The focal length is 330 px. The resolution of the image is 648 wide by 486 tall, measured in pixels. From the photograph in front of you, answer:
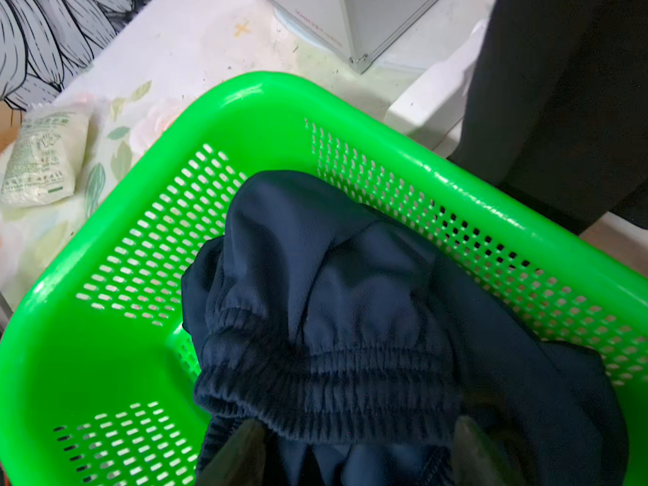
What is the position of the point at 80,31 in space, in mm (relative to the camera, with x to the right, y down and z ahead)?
(-309, -254, 462)

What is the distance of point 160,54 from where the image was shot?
16.29 inches

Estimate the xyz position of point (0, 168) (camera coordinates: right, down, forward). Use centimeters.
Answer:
(-37.2, -8.1, 42.6)

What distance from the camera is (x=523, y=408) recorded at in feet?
0.520

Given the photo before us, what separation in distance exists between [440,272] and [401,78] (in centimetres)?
20.8

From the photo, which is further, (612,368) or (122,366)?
(122,366)

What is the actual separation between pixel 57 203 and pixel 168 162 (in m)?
0.234

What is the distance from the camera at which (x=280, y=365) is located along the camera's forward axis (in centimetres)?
16.8

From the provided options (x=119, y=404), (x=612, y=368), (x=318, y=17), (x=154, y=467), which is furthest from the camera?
(x=318, y=17)

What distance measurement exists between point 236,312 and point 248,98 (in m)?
0.137

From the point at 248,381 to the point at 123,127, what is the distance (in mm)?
356

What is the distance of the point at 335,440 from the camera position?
138 mm

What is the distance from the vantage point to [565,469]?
15.3cm

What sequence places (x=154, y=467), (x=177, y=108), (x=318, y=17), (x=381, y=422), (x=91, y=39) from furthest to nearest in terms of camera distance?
(x=91, y=39) > (x=177, y=108) > (x=318, y=17) > (x=154, y=467) > (x=381, y=422)

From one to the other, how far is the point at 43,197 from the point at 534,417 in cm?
46.4

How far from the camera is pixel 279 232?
0.192 metres

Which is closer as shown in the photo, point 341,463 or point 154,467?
point 341,463

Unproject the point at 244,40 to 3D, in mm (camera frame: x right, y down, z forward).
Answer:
(-86, -213, 385)

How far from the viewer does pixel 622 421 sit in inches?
6.38

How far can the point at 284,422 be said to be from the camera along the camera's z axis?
144 millimetres

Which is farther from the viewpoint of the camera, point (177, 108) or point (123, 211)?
point (177, 108)

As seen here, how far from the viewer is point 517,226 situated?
0.490ft

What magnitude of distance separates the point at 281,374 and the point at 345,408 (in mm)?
35
